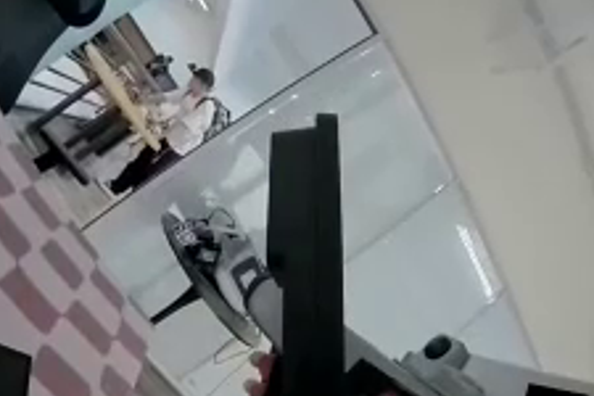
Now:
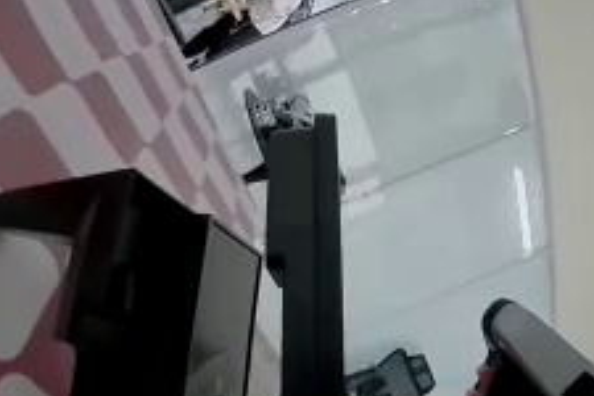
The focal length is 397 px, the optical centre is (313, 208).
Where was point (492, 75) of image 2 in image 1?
[400, 146]
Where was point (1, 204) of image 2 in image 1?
out of view
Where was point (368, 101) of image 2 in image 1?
hidden
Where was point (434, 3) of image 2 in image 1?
[328, 96]
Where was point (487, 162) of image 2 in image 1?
[423, 226]
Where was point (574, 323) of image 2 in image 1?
[555, 353]
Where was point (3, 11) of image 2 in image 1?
out of view
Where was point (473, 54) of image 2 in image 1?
[377, 132]
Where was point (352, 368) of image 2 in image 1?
out of view
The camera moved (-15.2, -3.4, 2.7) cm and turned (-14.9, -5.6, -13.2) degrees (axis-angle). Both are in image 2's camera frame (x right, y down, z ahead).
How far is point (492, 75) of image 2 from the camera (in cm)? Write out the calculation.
Match in image 1: (400, 146)
Lens distortion: too large to triangulate
Estimated depth ~ 225.8 cm
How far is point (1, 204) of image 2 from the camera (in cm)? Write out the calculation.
Match in image 1: out of view, so can't triangulate
Estimated depth ~ 15.5 cm
